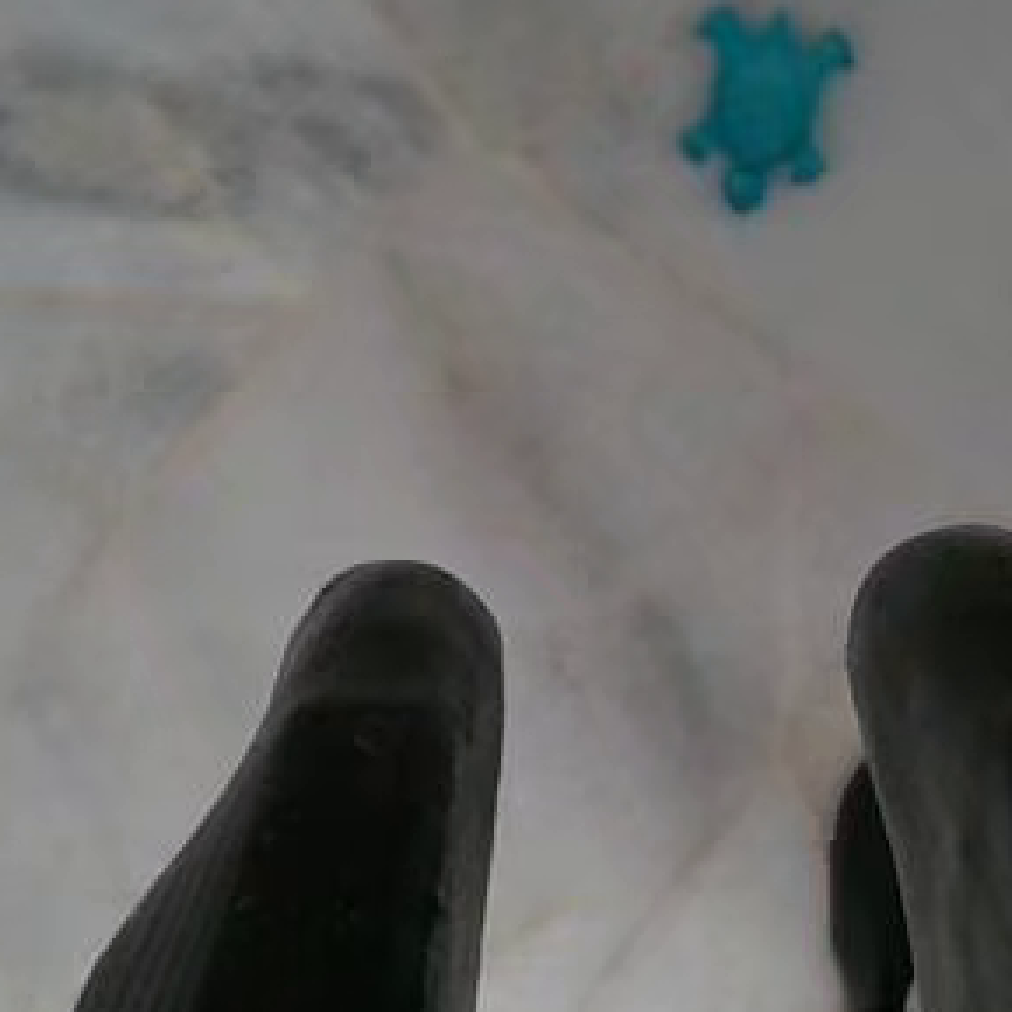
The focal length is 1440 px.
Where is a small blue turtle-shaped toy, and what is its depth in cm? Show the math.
Position in the image: (765, 99)
Endpoints: (750, 213), (780, 12)
Size in pixels = √((780 − 750)² + (213 − 12)²) = 203 px
True size ≈ 9.4 cm
Depth = focal length × true size / size in pixels = 1440 × 9.4 / 203 = 66.7 cm
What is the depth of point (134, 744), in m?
0.678
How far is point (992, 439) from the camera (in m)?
0.652
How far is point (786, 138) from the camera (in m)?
0.648
